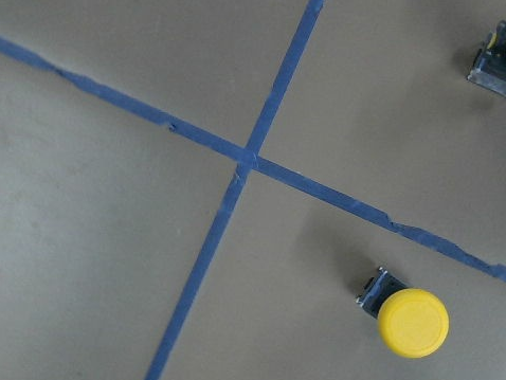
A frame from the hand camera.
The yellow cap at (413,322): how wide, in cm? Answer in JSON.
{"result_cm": 3.9}
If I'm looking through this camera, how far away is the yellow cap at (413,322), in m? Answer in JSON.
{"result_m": 0.277}
